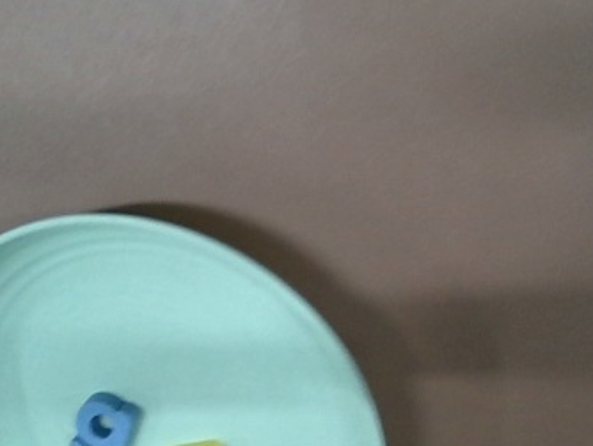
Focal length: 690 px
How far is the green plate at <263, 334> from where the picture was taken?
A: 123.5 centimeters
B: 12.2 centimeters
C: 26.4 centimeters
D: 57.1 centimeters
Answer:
C
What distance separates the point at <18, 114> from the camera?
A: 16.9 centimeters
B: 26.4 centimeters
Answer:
B
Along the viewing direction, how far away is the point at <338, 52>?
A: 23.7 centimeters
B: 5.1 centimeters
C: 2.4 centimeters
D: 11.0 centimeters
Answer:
A
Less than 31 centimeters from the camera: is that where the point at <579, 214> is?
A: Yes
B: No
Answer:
A
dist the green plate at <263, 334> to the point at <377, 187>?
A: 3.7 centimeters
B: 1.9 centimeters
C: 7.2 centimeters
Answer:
C
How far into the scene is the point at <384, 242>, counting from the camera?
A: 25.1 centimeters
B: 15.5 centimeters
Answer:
A
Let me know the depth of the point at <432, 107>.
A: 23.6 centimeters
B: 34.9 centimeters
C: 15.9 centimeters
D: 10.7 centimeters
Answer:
A
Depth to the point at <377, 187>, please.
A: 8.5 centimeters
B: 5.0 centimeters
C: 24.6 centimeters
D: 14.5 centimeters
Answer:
C
